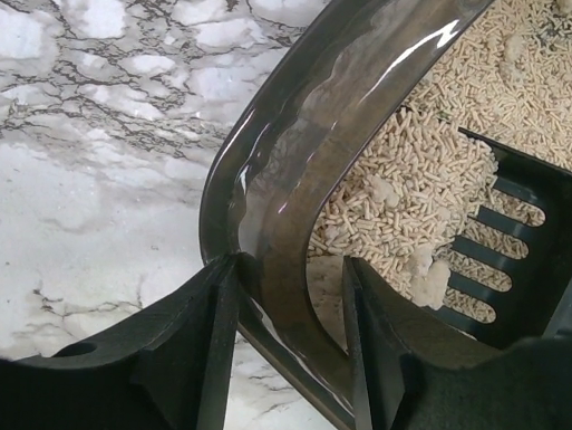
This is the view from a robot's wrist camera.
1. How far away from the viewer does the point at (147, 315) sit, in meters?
0.094 m.
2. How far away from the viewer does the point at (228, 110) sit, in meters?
0.228 m.
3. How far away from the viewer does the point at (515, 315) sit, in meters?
0.174 m.
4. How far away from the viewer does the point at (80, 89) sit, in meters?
0.224 m.
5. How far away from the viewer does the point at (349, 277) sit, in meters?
0.126 m.
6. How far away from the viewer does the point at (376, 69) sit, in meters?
0.115 m.
